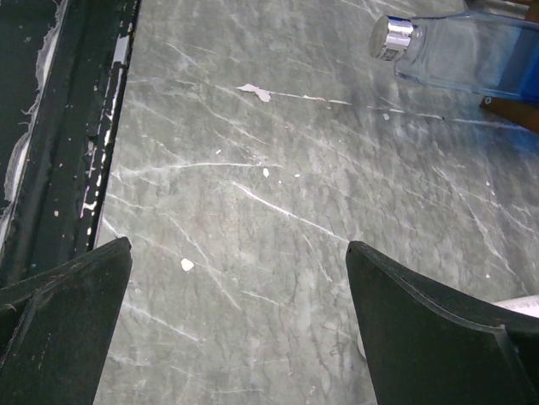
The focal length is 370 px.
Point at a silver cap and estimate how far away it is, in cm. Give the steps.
Pixel: (391, 34)
Edges: (371, 33), (409, 43)
Span in the image = √((409 − 371)² + (43 − 33)²) = 39 px
Physical span ≈ 3.3 cm
Distance from the camera = focal length × physical span / span in the image = 370 × 3.3 / 39 = 31.3 cm
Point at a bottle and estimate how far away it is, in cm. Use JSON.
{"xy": [474, 51], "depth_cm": 30.6}
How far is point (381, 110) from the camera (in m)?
0.38
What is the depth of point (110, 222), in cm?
29.9
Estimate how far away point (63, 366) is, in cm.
9.9
